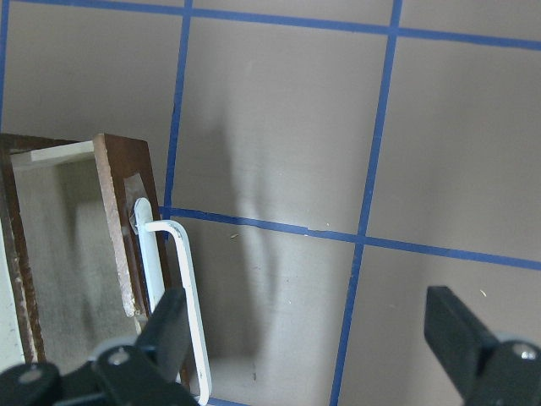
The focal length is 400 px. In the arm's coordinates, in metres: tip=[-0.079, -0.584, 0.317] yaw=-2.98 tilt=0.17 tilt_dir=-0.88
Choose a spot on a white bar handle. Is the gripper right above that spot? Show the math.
White bar handle: pixel (147, 227)
Going straight down, the gripper lands at: (316, 219)
Error right in the image ≈ -0.134 m
Error up in the image ≈ 0.011 m (measured in the arm's xy plane; from this camera angle, the point appears below the landing spot)
Image right, in the arm's axes = (cos(yaw), sin(yaw)) = (cos(-2.98), sin(-2.98)) = (-0.987, -0.161)
Image up, in the arm's axes = (-sin(yaw), cos(yaw)) = (0.161, -0.987)
Move = error right · image right + error up · image up = -0.134 · (-0.987, -0.161) + 0.011 · (0.161, -0.987) = (0.134, 0.011) m
New position = tip + move = (-0.079, -0.584) + (0.134, 0.011) = (0.055, -0.573) m
Length of the move = √(0.134² + 0.011²) = 0.134 m
Lined up (within 0.02 m)? 0.134 ≥ 0.02, so no
